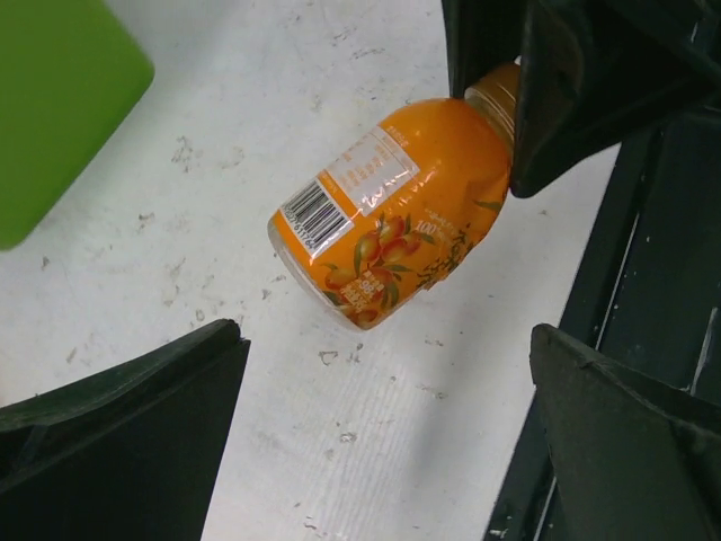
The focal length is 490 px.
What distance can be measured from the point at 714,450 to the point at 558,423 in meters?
0.063

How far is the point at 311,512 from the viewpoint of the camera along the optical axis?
333mm

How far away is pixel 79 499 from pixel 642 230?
0.371 metres

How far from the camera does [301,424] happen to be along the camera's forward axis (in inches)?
13.89

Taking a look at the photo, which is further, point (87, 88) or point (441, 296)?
point (87, 88)

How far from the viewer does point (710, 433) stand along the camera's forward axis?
6.4cm

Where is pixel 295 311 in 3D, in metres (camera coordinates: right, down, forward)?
(-0.049, 0.032, 0.380)

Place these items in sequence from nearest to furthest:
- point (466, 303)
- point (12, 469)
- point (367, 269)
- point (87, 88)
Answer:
point (12, 469), point (367, 269), point (466, 303), point (87, 88)

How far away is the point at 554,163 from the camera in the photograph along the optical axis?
0.179m

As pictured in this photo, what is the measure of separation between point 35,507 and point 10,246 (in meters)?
0.469

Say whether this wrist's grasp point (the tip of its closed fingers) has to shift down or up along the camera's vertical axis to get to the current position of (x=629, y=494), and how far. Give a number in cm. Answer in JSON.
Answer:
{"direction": "down", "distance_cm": 2.0}

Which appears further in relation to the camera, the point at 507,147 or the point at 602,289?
the point at 602,289

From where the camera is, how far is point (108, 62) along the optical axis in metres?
0.439

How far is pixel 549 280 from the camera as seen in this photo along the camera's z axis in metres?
0.346

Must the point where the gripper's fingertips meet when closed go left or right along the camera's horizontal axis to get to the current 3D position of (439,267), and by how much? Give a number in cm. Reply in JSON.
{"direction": "right", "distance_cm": 2.4}

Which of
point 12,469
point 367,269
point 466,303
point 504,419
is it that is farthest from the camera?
point 466,303

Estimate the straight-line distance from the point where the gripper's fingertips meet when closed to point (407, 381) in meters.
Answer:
0.208

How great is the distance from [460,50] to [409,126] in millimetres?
35

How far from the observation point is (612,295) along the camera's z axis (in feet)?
1.095

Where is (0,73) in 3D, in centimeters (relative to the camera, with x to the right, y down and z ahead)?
(-26.0, -14.2, 37.5)

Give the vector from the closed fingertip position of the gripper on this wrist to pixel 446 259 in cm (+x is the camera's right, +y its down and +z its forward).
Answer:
(2.6, -2.3, 3.8)

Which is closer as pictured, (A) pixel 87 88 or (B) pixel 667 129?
(B) pixel 667 129

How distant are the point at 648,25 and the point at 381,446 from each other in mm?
295

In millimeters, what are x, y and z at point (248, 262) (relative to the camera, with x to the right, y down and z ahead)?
(-89, -7, 403)

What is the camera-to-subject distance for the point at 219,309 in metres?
0.395

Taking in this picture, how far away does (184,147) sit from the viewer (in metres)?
0.453

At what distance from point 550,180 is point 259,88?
13.38 inches
